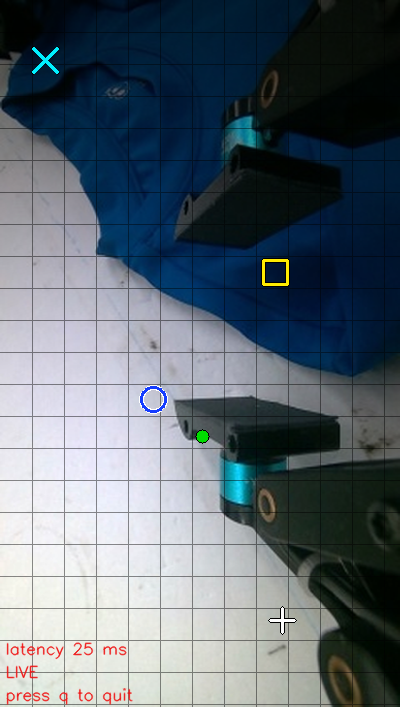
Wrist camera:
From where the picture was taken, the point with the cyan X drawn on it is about 0.19 metres away.
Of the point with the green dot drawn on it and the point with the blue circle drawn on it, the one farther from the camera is the point with the blue circle drawn on it.
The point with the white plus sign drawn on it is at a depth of 0.09 metres.
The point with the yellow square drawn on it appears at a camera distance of 0.11 metres.
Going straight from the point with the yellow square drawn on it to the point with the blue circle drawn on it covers 0.06 metres.
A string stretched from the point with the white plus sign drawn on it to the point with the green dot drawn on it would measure 0.05 metres.
